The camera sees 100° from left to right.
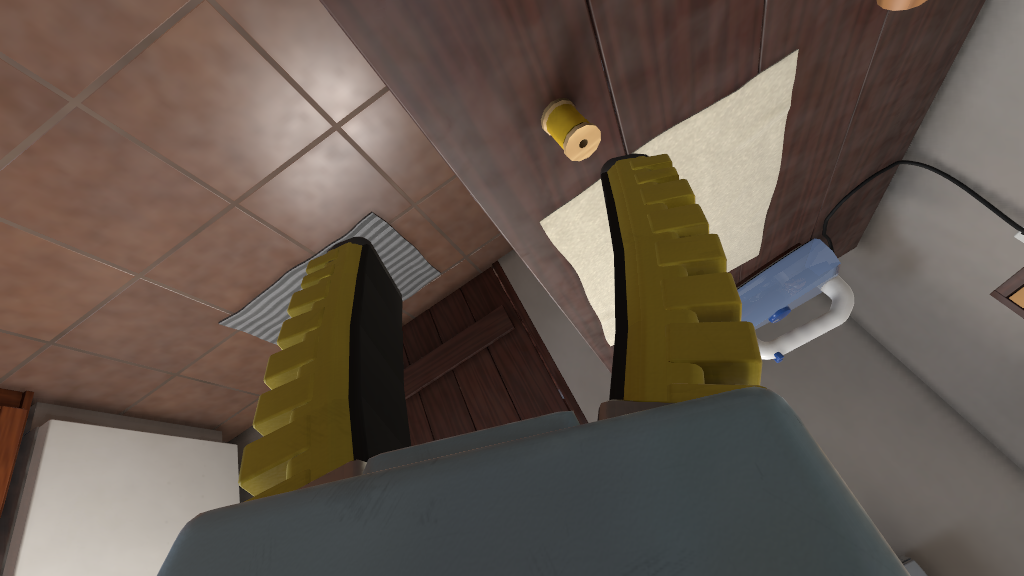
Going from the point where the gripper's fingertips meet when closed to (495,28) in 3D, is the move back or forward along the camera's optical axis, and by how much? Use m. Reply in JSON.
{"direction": "forward", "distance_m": 0.150}

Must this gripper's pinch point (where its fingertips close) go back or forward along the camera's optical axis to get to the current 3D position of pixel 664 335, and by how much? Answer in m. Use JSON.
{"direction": "back", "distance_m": 0.068}

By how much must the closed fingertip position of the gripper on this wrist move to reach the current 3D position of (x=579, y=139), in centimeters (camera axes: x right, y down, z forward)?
(5.9, -10.1, 19.4)

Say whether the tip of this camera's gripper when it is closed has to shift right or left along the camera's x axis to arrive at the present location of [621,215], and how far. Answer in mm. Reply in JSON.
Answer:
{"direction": "right", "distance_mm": 33}

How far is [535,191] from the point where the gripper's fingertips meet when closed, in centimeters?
29.1

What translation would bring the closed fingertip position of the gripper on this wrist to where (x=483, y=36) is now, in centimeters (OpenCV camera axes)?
(-1.3, -15.6, 15.1)

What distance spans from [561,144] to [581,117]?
2.5 centimetres

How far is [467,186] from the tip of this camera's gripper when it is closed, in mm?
253

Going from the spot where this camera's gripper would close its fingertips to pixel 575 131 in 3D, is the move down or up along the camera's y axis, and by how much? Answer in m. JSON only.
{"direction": "up", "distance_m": 0.104}

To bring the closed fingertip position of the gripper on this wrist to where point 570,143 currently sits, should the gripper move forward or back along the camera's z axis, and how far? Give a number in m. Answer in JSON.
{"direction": "forward", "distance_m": 0.193}

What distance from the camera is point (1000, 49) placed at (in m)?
0.51

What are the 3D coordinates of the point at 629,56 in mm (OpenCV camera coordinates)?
(96, -188, 349)

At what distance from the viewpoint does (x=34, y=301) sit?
3.562ft

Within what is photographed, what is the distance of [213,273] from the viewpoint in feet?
4.05

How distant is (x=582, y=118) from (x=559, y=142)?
25mm

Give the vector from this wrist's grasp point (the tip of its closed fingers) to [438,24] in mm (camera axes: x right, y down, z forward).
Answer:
(-41, -154, 134)

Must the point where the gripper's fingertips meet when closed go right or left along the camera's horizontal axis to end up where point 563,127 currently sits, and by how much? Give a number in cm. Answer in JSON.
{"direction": "right", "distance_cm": 4.7}

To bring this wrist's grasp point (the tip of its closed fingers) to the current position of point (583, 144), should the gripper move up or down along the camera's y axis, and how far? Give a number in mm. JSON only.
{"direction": "up", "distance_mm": 100}

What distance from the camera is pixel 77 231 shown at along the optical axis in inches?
39.64

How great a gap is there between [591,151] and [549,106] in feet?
0.17
